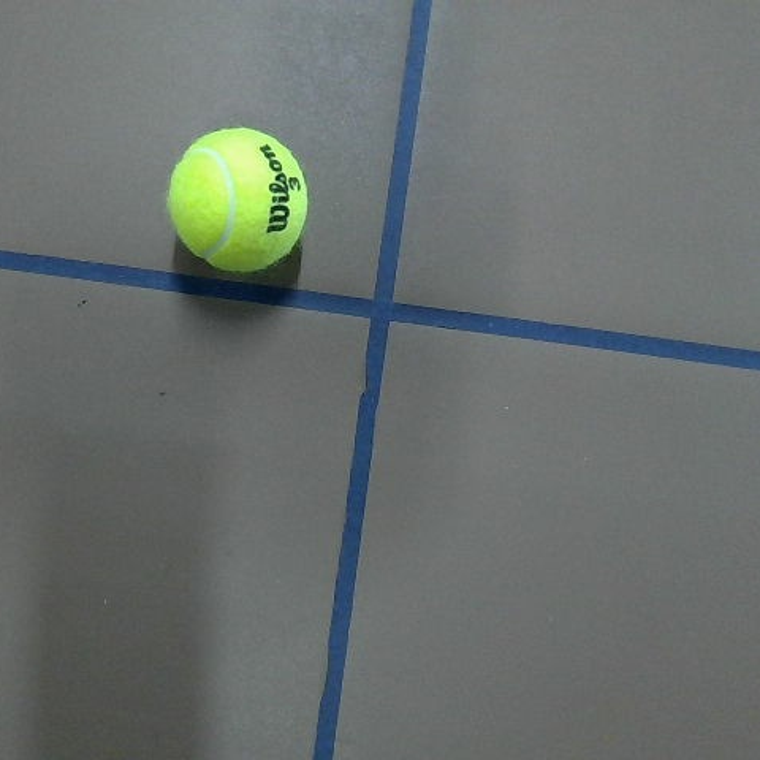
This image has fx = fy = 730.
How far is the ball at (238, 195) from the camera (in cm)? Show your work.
Actual size ~ 6.7 cm
Opposite edges: (238, 127), (238, 271)
Size in pixels = 271 - 127 = 144 px
Depth = focal length * actual size / size in pixels = 730 * 6.7 / 144 = 34.0 cm
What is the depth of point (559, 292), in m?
0.391
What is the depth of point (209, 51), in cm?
39.9
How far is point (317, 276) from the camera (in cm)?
39.2
